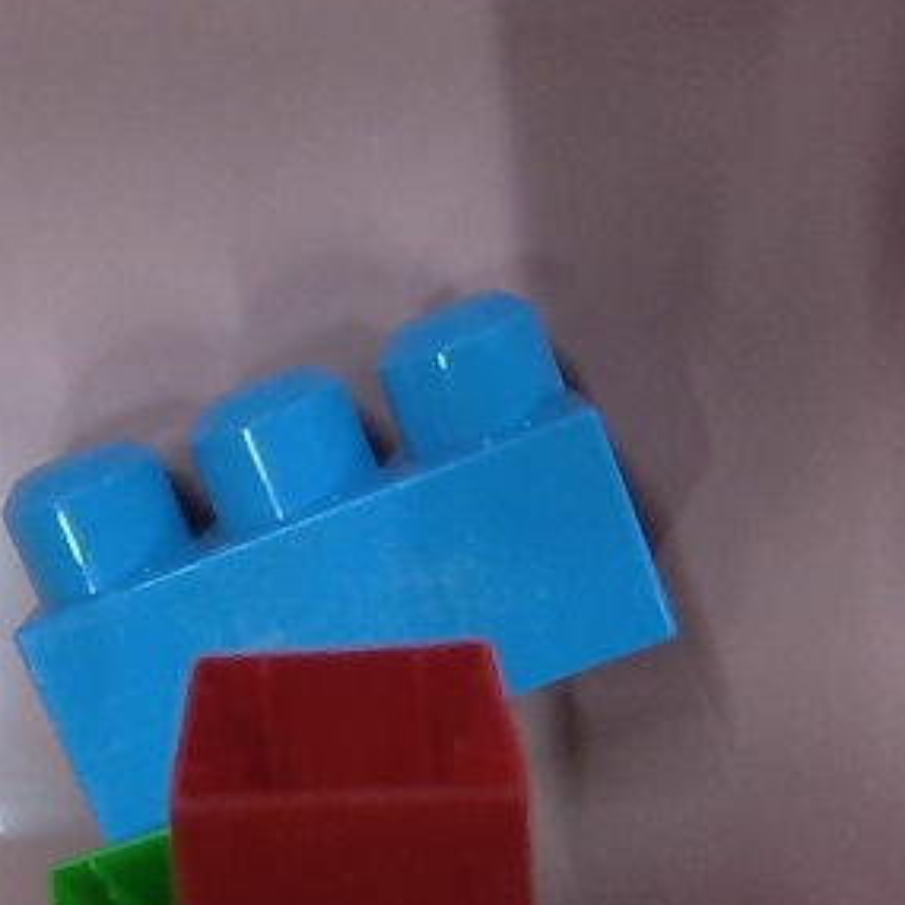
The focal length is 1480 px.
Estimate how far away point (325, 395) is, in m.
0.228
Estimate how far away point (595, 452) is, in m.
0.221
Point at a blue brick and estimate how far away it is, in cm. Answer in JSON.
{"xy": [496, 531], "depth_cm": 22.2}
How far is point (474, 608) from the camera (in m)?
0.224
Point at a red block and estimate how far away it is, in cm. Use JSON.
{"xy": [369, 738], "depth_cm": 16.2}
